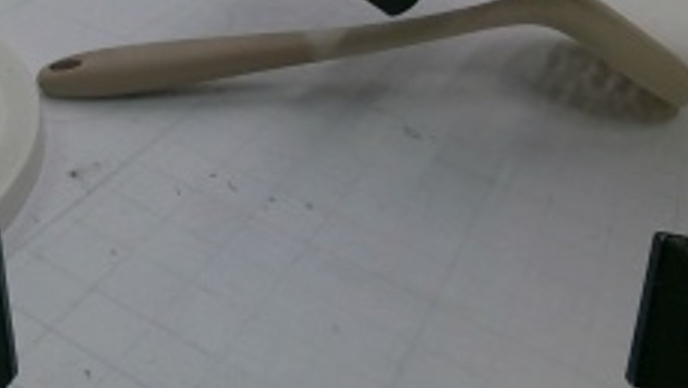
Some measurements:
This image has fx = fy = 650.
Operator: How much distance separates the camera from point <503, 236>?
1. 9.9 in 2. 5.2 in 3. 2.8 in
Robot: 1. 9.9 in
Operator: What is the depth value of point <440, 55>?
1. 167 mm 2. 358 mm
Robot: 2. 358 mm
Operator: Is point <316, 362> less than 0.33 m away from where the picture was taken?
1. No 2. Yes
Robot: 2. Yes
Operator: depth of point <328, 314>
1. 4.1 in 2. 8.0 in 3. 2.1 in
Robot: 2. 8.0 in
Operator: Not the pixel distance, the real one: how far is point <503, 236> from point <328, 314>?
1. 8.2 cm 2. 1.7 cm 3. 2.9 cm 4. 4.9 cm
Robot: 1. 8.2 cm
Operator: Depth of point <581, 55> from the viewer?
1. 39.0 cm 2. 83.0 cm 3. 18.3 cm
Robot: 1. 39.0 cm
